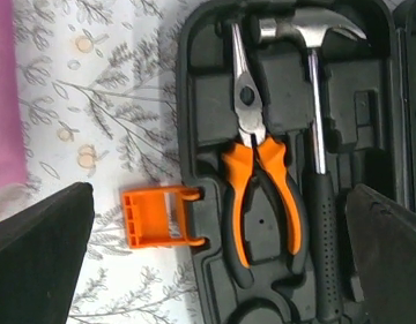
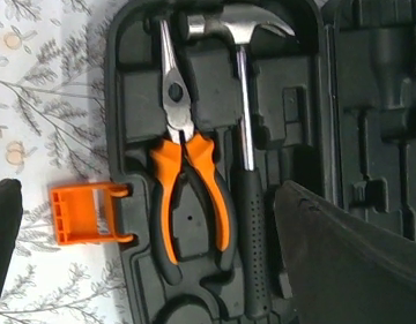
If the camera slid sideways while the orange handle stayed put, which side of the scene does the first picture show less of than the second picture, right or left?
Right

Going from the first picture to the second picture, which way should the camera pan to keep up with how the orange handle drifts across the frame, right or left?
Left

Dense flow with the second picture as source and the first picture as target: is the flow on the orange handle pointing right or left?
Right

